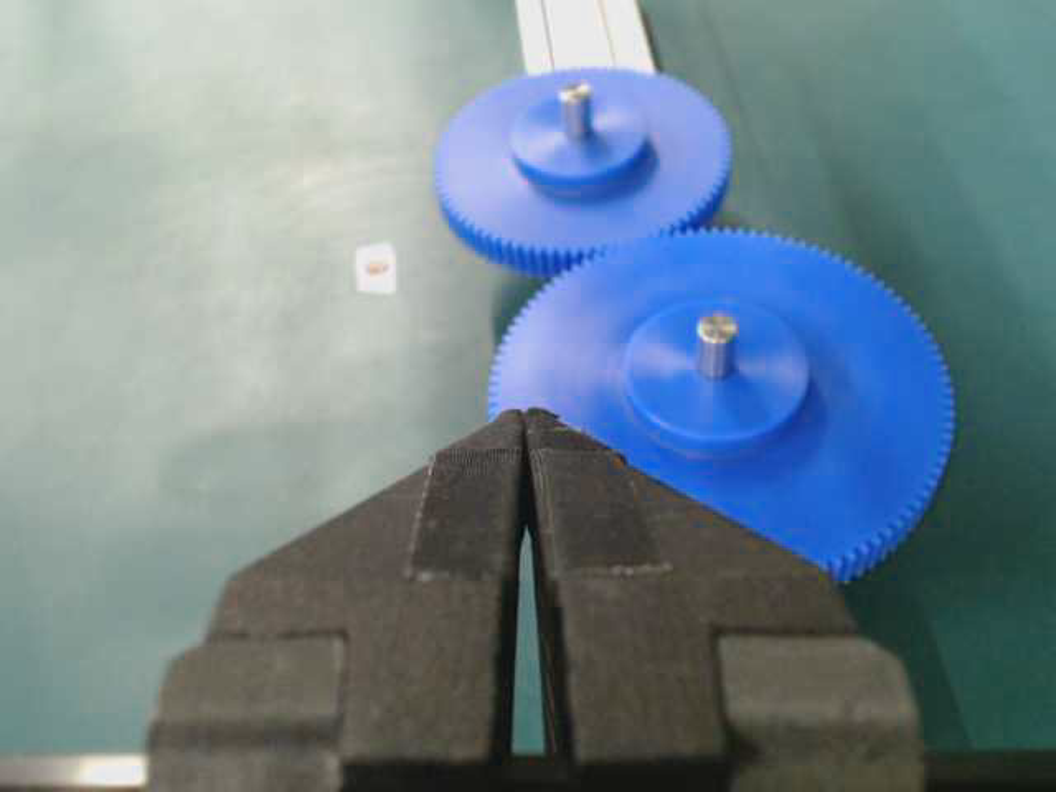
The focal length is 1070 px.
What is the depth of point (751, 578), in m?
0.09
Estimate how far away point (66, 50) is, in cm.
62.7
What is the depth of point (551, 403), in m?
0.36
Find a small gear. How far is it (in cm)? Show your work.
Pixel: (563, 165)
Edge pixels: (443, 206), (718, 114)
Size in the image = √((718 - 443)² + (206 - 114)²) = 290 px
True size ≈ 12.2 cm
Depth = focal length × true size / size in the image = 1070 × 12.2 / 290 = 45.0 cm
